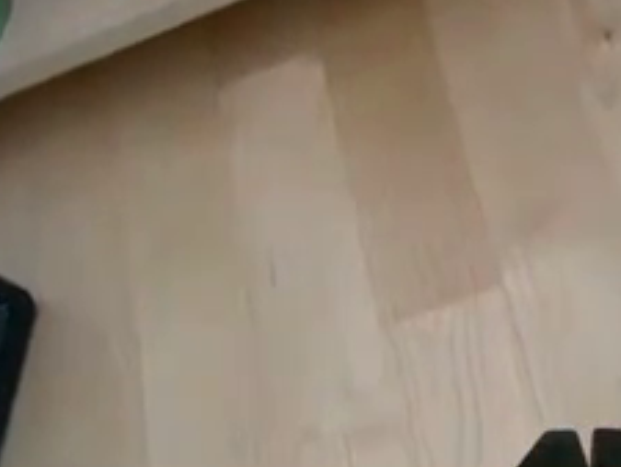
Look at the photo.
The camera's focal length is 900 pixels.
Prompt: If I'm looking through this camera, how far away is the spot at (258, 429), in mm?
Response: roughly 322 millimetres

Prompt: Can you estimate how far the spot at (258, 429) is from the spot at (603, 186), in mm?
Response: roughly 149 millimetres

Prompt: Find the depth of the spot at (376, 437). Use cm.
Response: roughly 30.1 centimetres

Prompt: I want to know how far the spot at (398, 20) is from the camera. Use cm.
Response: roughly 37.6 centimetres

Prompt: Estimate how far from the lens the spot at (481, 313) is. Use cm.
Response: roughly 30.5 centimetres

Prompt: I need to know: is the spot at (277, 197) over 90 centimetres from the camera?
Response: no

